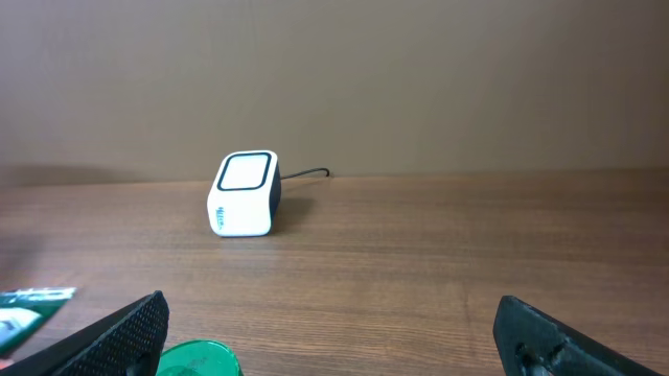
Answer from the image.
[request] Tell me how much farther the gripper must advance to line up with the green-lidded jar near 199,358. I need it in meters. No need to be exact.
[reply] about 0.07m
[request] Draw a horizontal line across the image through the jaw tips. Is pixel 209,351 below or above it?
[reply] below
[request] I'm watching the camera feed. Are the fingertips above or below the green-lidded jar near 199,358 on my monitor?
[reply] above
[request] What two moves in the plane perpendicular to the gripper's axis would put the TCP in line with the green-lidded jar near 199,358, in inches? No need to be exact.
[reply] 3in left and 4in down
